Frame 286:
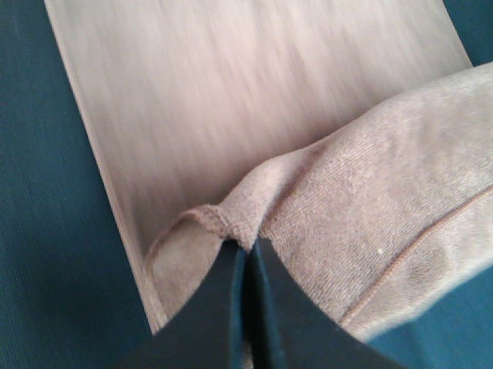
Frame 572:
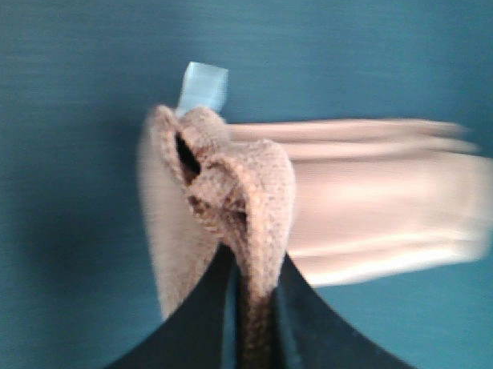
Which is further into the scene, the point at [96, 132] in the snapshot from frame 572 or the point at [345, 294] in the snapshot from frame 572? point at [345, 294] in the snapshot from frame 572
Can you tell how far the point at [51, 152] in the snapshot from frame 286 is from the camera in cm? 22.0
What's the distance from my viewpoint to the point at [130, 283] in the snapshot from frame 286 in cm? 21.3
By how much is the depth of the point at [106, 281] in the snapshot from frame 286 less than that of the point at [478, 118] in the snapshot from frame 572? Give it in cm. 12.1
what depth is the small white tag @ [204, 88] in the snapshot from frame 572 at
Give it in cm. 24.4
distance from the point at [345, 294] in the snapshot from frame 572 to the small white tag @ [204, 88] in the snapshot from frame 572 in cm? 16.9
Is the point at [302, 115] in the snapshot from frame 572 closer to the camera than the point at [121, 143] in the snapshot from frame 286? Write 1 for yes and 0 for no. 0
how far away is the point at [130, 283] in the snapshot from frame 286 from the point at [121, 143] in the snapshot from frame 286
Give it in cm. 8.1
